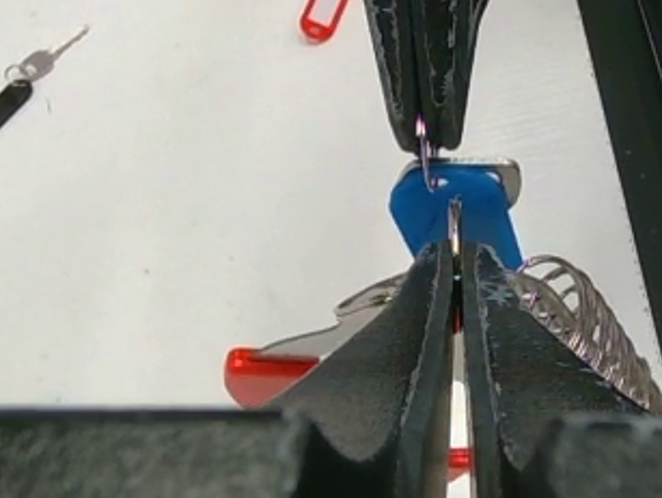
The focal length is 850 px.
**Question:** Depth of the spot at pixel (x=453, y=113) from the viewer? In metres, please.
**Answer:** 0.148 meters

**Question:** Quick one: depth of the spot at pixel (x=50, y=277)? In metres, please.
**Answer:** 0.503 meters

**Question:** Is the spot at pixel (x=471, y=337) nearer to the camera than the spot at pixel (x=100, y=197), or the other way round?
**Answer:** The spot at pixel (x=471, y=337)

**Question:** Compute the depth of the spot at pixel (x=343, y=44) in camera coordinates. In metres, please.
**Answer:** 0.518 meters

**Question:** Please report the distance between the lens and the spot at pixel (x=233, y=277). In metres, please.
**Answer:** 0.463 meters

